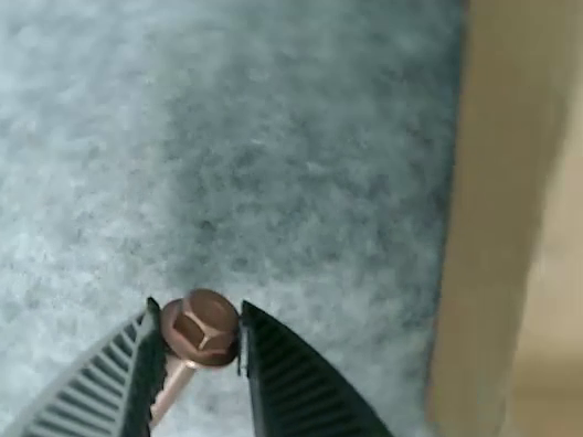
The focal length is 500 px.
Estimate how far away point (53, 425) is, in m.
0.09
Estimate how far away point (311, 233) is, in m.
0.14
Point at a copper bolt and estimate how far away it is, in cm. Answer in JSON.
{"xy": [199, 322], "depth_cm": 10.9}
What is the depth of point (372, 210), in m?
0.13
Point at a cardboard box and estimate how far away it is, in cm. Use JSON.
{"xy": [506, 392], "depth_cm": 10.5}
